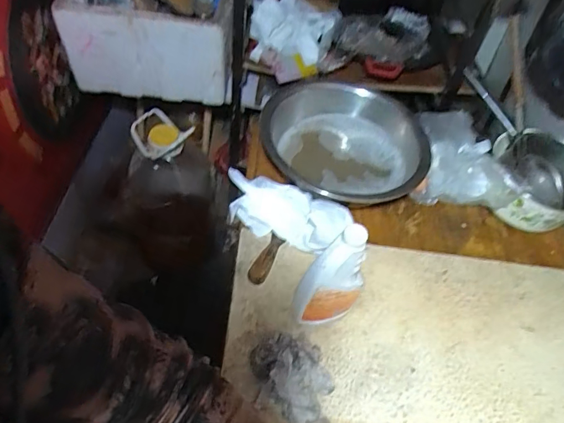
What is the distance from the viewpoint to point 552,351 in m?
0.703

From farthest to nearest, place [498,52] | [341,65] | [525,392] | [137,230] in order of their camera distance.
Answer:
[498,52]
[137,230]
[341,65]
[525,392]

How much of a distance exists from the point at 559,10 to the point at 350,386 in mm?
1257

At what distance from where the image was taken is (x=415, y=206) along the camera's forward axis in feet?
2.832

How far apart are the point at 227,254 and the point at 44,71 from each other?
80.9 cm

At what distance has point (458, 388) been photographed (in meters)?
0.642

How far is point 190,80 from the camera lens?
121.5 cm

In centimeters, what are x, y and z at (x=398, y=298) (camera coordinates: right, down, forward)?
(19.2, 14.4, 71.8)

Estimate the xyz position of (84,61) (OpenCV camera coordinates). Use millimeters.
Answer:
(-548, -416, 1207)

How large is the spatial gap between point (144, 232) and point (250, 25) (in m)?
0.807

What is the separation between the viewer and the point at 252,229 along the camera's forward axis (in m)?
0.779

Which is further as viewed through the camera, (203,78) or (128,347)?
(203,78)

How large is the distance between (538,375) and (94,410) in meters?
0.669

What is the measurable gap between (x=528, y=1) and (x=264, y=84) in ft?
3.440

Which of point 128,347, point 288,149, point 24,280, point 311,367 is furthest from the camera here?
point 288,149

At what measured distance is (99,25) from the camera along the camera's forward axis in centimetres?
112.0

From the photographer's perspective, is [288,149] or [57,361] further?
[288,149]

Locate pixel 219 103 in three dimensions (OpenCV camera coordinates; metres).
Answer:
(-0.187, -0.322, 1.298)

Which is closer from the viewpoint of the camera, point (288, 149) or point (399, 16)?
point (288, 149)

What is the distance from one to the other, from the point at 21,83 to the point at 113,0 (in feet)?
1.143

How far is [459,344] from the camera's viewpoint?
0.686 m

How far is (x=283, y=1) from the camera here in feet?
4.437

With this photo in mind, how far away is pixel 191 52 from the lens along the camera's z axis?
1140 mm
